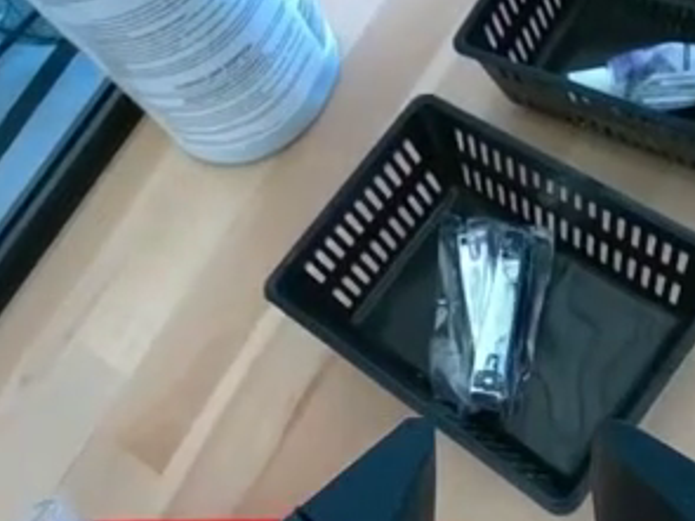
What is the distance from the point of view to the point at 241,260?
0.401 m

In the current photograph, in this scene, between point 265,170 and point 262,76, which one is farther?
point 265,170

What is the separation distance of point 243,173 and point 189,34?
9.6 centimetres

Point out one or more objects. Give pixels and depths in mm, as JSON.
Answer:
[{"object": "pale sachet", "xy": [682, 69], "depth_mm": 332}]

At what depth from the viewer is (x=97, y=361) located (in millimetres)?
407

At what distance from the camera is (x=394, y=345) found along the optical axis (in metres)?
0.346

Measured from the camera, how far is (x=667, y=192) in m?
0.332

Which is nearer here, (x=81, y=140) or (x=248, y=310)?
(x=248, y=310)

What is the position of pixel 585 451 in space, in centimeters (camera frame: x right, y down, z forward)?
(9.6, 7.7, 29.5)

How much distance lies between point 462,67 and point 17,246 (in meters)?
0.259

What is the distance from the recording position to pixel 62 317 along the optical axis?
1.402ft

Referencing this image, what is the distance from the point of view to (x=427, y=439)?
9.6 cm

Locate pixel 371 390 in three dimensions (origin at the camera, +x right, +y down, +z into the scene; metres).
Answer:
(0.011, 0.059, 0.346)

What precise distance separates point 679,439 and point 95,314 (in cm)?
29.9

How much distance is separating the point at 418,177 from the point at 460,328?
0.074 metres

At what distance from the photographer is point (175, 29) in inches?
13.32

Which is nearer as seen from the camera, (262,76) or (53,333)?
(262,76)

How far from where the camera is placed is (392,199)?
34.7 cm
